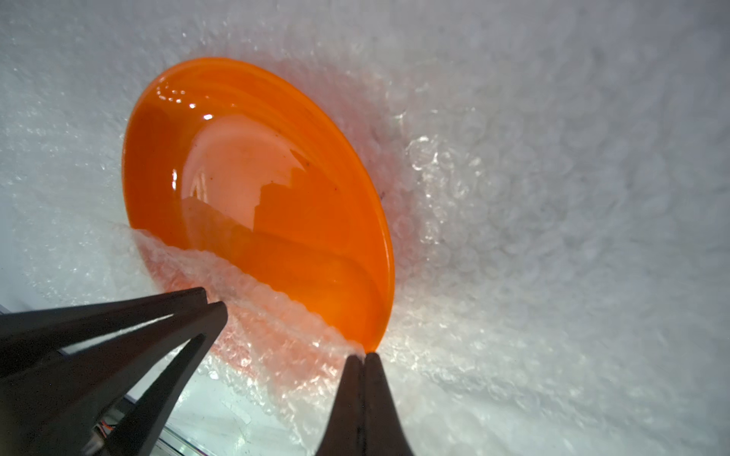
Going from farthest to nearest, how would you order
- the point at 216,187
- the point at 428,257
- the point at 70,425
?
the point at 216,187 > the point at 428,257 > the point at 70,425

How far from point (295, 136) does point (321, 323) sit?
0.084 m

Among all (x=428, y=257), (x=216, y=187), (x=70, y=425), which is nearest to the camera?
(x=70, y=425)

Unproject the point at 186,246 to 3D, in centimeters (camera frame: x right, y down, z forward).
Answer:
(-10.4, 1.2, 15.3)

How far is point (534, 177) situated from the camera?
0.090m

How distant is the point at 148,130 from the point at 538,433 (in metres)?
0.237

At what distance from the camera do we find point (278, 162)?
0.119 metres

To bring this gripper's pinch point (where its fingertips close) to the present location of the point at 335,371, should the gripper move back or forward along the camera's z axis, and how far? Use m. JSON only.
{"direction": "forward", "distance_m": 0.024}

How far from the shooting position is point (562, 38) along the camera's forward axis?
77 millimetres

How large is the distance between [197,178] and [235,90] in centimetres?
5.6

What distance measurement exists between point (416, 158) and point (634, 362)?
0.362 feet

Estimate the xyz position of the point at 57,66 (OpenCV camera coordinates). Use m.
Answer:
(-0.189, -0.092, 0.159)

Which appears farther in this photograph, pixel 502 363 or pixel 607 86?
pixel 502 363

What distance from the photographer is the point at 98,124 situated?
0.164 meters

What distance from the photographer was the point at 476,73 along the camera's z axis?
8.7 cm

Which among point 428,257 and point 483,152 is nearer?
point 483,152

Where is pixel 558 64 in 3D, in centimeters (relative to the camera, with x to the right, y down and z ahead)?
(6.1, -4.6, 7.9)

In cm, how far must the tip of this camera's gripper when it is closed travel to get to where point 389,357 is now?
4.8

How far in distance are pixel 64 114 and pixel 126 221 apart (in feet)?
0.247

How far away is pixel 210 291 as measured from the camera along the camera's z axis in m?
0.135

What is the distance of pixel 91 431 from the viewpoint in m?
0.078

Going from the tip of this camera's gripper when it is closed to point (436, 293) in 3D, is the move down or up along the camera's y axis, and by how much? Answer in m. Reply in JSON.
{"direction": "up", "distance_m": 0.021}

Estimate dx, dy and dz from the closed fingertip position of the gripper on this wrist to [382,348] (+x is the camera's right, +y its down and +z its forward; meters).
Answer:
(0.011, 0.011, 0.042)

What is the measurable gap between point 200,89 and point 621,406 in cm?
21.9

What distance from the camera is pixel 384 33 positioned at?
0.304 feet

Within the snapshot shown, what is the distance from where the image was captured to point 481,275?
10.8 cm

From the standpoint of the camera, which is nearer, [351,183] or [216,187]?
[351,183]
